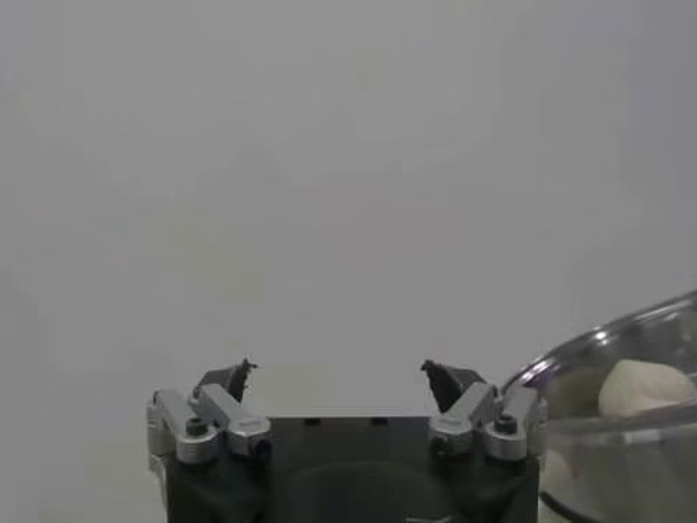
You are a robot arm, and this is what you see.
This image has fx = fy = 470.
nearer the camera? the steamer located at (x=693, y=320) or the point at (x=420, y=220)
the steamer located at (x=693, y=320)
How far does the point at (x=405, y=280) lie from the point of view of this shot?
about 65.3 centimeters
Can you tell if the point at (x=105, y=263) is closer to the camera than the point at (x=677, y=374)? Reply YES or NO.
NO
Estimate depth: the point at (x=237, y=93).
about 66.1 centimeters
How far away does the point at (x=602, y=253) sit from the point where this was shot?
about 68.2 centimeters
